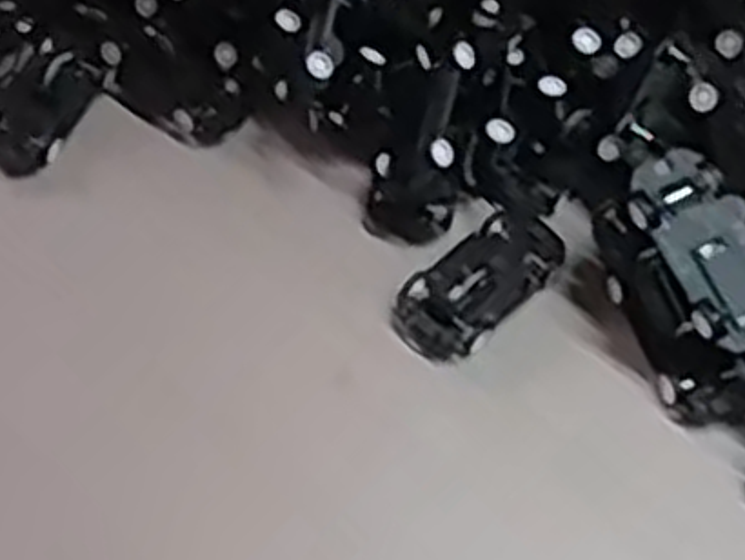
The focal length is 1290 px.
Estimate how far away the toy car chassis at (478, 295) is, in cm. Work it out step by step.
Edge pixels: (407, 345), (544, 221)
Actual span ≈ 6.2 cm
Span in the image = √((544 - 407)² + (345 - 221)²) = 185 px
Distance from the camera = focal length × actual span / span in the image = 1290 × 6.2 / 185 = 43.2 cm
